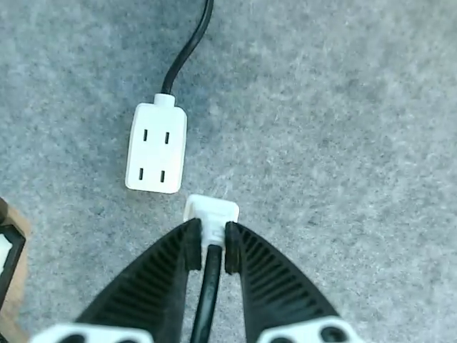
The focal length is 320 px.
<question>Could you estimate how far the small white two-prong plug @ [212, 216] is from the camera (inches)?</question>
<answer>5.5 in</answer>
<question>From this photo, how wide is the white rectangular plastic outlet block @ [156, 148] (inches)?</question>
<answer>1.3 in</answer>
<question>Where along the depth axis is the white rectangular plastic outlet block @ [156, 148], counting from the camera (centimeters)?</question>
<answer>18.6 cm</answer>
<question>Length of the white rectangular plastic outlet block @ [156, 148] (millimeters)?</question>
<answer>57 mm</answer>
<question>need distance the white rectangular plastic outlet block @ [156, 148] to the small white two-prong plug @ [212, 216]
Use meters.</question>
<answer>0.067 m</answer>
